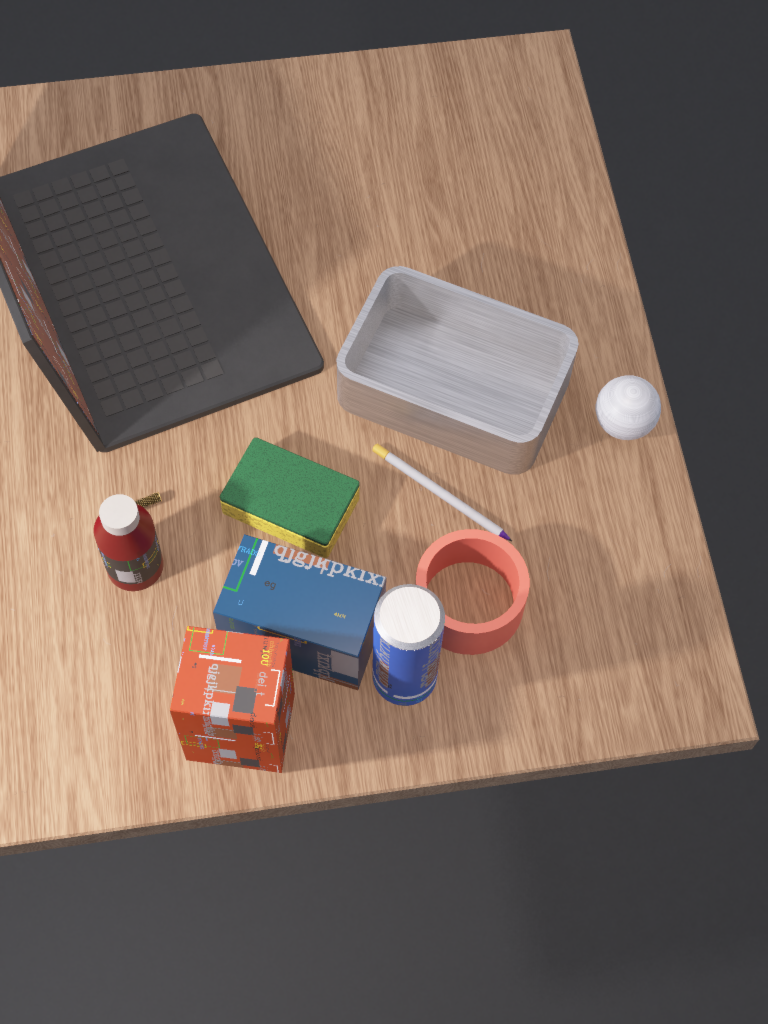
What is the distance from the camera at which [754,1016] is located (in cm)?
200.3

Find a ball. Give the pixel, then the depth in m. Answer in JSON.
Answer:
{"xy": [628, 407], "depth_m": 1.317}

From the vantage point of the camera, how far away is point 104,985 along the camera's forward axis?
2.01 m

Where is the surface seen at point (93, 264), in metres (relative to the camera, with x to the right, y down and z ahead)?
(-0.269, -0.229, 1.421)

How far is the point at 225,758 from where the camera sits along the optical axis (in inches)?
47.52

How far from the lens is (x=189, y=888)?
6.770ft

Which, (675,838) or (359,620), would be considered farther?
(675,838)

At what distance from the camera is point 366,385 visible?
131.5 centimetres

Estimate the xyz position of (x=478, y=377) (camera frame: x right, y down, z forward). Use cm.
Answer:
(8.5, -12.1, 138.6)

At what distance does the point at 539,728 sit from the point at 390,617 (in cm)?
18.7

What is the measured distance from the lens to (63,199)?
1453 millimetres

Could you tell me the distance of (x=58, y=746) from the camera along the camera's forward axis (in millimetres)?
1230

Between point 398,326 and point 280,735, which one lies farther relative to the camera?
point 398,326

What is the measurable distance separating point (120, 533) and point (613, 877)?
112.0cm

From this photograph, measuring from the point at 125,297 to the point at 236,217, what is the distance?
134 mm

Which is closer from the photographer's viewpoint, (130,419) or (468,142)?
(130,419)

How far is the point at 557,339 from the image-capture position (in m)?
1.36

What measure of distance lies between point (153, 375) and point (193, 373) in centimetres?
3.6
